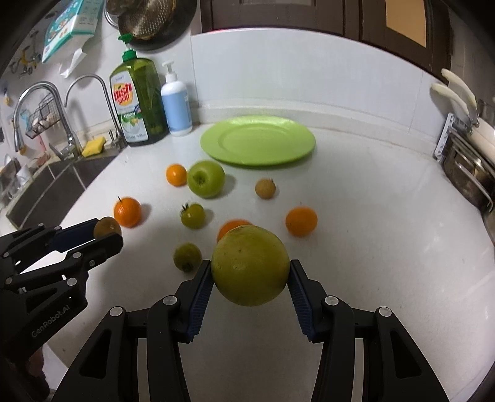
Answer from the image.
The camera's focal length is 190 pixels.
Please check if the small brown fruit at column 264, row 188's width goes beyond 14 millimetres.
Yes.
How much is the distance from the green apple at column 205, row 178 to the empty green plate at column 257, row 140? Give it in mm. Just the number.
182
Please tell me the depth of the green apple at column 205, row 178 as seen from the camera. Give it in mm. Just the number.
230
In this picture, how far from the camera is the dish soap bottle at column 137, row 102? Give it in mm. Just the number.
312
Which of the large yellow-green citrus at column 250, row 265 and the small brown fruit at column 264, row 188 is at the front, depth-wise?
large yellow-green citrus
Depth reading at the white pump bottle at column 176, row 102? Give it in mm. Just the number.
345
